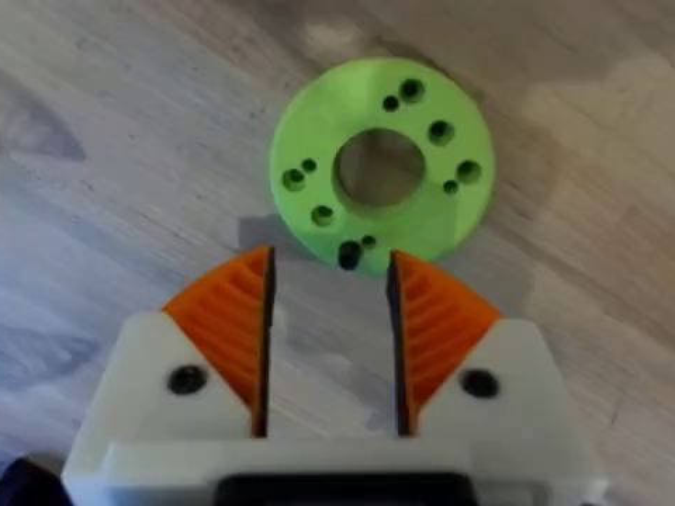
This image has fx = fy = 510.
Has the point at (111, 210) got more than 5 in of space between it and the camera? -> yep
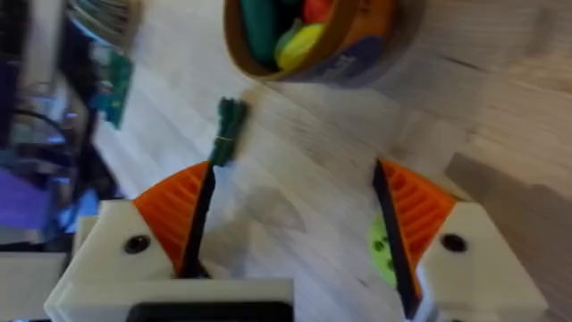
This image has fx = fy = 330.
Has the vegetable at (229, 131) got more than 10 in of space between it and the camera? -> yep
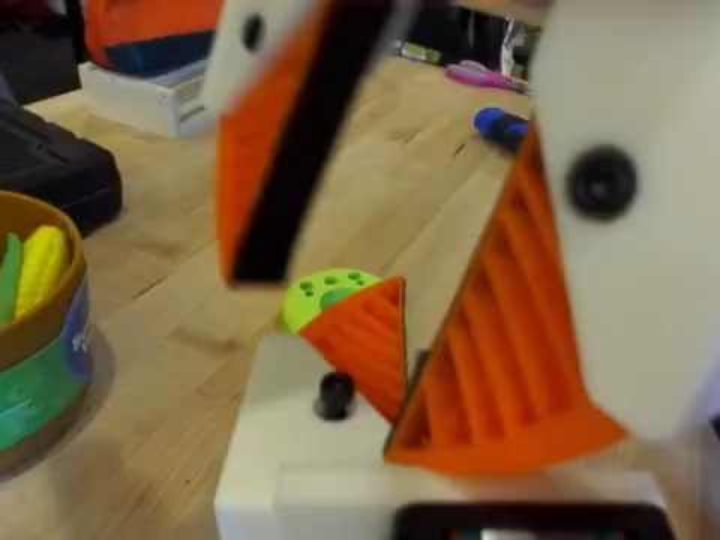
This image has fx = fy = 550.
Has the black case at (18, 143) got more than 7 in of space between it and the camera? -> yep
